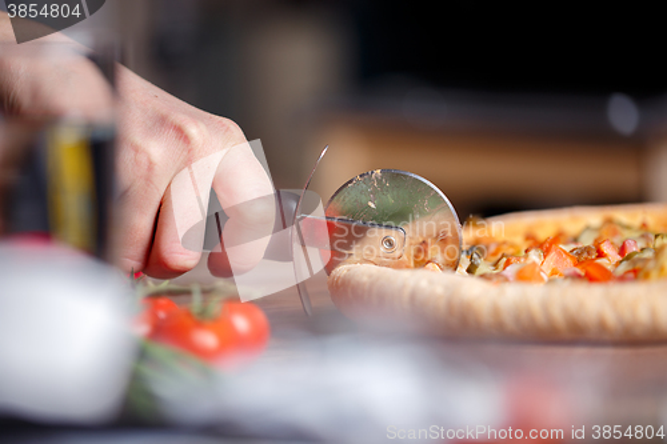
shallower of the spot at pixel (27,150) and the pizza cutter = the spot at pixel (27,150)
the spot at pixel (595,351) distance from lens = 35.8 cm
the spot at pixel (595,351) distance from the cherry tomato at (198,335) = 16.1 cm
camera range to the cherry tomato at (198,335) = 36.7 cm
